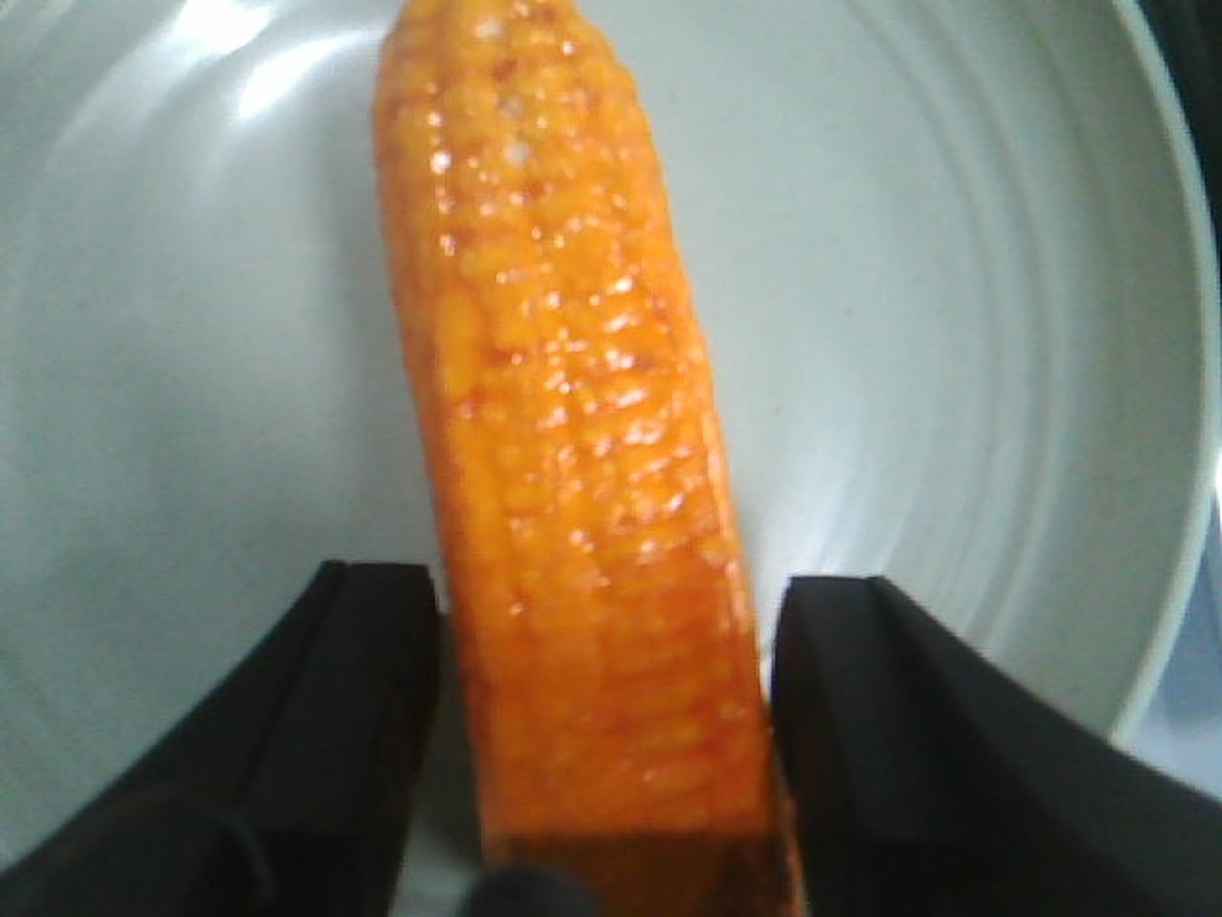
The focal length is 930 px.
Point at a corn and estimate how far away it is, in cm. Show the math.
Pixel: (554, 344)
Edges: (435, 484), (721, 436)
Span in pixels = sqrt((721 - 435)**2 + (484 - 436)**2) = 290 px
Actual span ~ 3.4 cm
Depth = focal length * actual span / span in pixels = 930 * 3.4 / 290 = 10.9 cm
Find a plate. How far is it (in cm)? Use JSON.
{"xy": [940, 201], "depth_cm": 15.0}
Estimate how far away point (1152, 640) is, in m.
0.13
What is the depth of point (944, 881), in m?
0.08
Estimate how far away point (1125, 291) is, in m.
0.14
